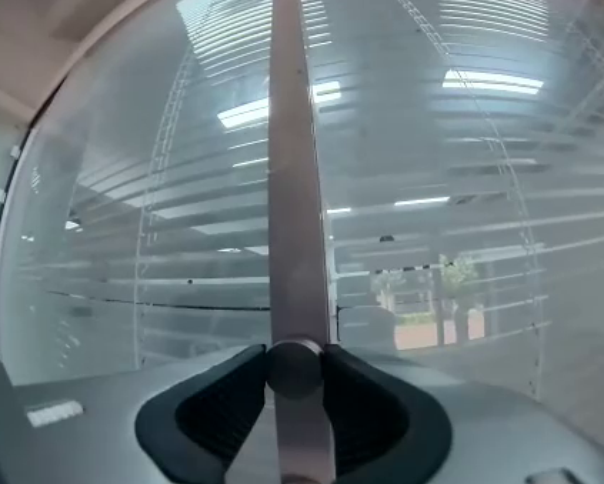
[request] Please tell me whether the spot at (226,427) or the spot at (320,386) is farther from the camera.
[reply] spot at (320,386)
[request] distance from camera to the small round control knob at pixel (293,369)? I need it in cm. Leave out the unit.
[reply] 9.6
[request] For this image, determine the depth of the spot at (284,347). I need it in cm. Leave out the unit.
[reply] 9.8
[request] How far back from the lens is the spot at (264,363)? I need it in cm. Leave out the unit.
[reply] 9.6
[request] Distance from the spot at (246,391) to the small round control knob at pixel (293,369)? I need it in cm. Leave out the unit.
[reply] 2.5
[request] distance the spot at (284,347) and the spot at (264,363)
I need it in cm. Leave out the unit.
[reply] 1.3
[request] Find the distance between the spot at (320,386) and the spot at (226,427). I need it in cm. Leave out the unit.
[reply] 4.8
